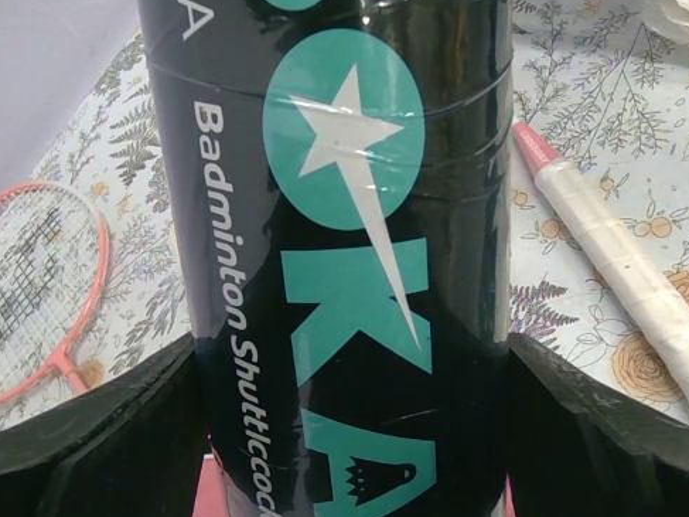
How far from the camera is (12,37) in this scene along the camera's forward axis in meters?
0.594

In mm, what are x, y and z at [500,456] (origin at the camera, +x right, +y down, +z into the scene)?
(32, 40, 121)

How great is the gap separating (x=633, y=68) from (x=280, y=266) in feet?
1.220

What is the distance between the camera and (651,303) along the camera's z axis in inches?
11.78

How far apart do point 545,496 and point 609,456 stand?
3.0cm

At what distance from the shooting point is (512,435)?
0.124 m

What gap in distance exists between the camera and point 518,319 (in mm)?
349

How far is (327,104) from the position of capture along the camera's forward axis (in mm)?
89

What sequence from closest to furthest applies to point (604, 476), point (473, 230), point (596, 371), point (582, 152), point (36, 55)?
point (604, 476) < point (473, 230) < point (596, 371) < point (582, 152) < point (36, 55)

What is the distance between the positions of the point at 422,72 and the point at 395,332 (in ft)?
0.133

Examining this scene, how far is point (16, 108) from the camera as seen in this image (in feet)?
2.034

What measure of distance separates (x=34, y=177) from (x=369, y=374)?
615 millimetres

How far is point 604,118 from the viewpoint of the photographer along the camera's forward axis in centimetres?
38.1

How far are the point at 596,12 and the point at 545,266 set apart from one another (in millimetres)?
196

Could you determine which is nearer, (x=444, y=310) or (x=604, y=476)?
(x=604, y=476)

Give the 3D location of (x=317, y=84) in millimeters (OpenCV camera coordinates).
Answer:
(-4, -25, 88)

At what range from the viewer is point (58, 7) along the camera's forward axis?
617 mm

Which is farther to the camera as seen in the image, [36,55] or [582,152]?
[36,55]

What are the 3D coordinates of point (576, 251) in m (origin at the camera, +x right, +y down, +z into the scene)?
(0.137, -0.004, 0.351)

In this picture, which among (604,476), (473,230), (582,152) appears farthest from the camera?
(582,152)

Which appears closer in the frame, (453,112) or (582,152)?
(453,112)

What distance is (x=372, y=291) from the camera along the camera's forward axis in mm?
97

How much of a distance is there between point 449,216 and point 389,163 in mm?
14
